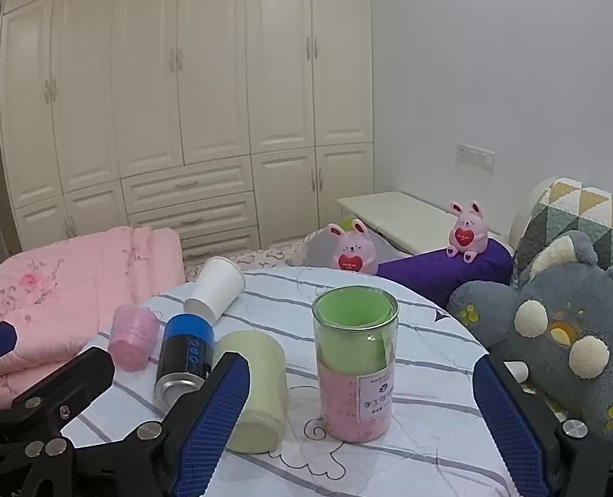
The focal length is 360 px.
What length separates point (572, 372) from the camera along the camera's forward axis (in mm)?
566

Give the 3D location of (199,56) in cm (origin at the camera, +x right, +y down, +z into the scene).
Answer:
(-63.8, -108.1, 175.3)

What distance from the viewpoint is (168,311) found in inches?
20.94

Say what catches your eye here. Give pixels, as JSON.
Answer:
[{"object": "clear cup", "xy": [358, 362]}]

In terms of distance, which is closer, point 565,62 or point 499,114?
point 565,62

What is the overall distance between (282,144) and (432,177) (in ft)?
2.98

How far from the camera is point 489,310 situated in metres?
0.79

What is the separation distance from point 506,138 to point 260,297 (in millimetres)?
1157

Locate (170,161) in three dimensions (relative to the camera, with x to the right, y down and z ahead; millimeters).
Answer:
(-794, -500, 1919)

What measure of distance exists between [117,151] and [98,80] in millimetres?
443

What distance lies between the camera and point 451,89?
141.3 cm

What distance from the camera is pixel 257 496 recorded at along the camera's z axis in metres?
0.24

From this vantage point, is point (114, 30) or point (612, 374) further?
point (114, 30)

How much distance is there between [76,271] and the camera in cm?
112.1

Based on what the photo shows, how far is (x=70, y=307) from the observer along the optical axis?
2.928ft

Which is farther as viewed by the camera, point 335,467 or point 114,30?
point 114,30

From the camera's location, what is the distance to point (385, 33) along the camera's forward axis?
181.0cm

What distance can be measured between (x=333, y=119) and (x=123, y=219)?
1.41 m
